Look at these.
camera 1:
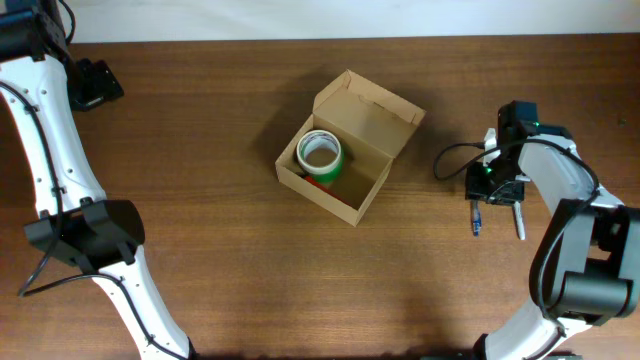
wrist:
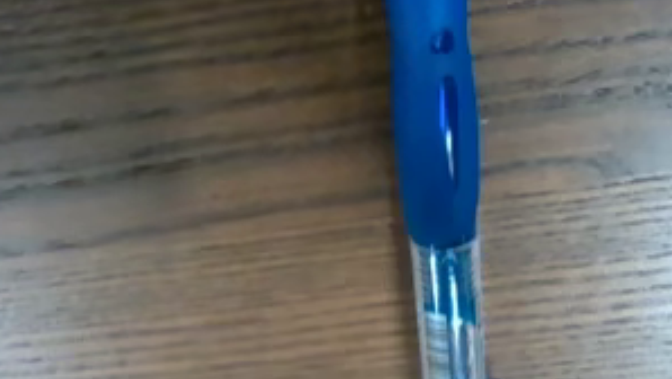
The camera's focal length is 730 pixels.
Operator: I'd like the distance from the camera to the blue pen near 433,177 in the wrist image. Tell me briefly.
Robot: 10.3 cm or so.
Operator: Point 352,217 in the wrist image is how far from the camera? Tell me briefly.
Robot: Maybe 11.9 cm.
